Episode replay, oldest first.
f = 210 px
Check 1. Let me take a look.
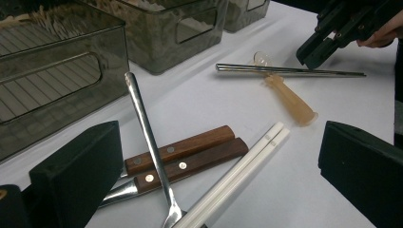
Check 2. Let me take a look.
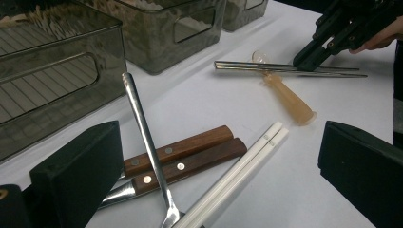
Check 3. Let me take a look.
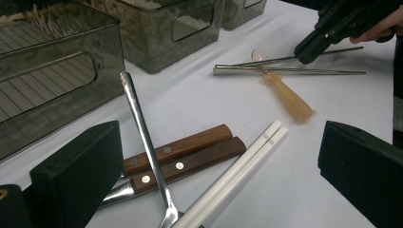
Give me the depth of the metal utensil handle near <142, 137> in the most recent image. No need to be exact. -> ~164 millimetres
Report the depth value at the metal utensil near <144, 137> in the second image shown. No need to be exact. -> ~165 millimetres
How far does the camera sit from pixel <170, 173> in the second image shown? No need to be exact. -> ~155 millimetres
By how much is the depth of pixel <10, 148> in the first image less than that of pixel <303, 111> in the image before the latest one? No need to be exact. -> 62 millimetres
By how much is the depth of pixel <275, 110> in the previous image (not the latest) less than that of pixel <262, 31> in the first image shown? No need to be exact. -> 169 millimetres
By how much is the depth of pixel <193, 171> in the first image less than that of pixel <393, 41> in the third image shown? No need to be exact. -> 255 millimetres
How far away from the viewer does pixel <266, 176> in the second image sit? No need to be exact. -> ~170 millimetres
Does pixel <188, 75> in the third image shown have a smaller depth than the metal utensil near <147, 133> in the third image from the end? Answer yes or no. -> no
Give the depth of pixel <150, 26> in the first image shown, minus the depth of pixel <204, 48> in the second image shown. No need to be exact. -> -103 millimetres
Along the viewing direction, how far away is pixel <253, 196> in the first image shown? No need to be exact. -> ~156 millimetres
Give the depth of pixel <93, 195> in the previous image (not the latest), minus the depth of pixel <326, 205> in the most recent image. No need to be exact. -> -88 millimetres
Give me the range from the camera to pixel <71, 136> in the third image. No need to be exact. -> ~178 millimetres
